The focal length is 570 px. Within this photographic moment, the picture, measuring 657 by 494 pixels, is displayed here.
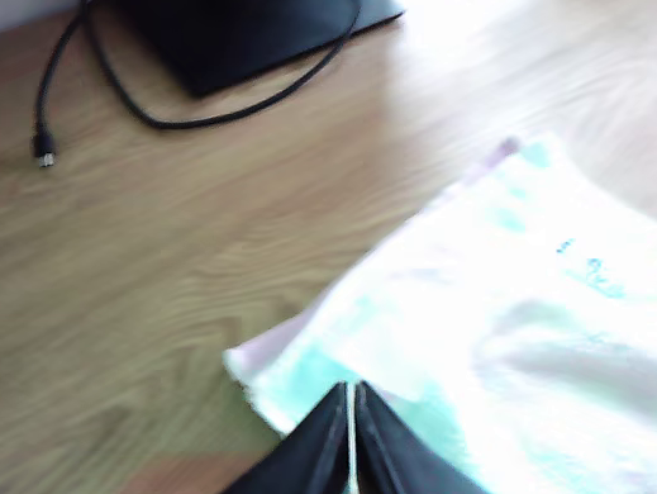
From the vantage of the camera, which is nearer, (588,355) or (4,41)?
(588,355)

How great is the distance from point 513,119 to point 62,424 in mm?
310

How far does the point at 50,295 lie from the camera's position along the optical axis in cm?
28.4

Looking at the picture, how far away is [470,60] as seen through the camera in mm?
416

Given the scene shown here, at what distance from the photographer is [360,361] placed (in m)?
0.260

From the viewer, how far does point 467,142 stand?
0.360 meters

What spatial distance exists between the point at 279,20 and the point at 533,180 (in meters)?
0.222

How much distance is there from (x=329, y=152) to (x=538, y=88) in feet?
0.512

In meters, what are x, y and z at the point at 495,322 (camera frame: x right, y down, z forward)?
(0.081, 0.037, 0.277)

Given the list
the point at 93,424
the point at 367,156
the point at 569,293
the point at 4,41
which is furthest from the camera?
the point at 4,41

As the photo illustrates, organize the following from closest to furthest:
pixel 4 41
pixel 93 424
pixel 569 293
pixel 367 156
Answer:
pixel 93 424
pixel 569 293
pixel 367 156
pixel 4 41

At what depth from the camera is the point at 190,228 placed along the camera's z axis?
313 millimetres

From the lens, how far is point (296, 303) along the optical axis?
11.15 inches

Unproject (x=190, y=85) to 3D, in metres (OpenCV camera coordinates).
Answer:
(-0.091, -0.106, 0.386)

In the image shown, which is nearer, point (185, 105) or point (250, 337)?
point (250, 337)

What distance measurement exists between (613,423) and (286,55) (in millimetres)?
305

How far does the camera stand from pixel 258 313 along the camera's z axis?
10.99 inches

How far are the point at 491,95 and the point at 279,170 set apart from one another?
0.514 ft

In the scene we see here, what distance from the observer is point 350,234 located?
31.2 cm

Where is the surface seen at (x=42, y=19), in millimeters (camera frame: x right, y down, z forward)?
(-216, -171, 444)

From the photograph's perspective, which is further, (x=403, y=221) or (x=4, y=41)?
(x=4, y=41)

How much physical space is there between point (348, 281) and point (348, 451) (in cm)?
17.8

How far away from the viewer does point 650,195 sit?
0.331 m
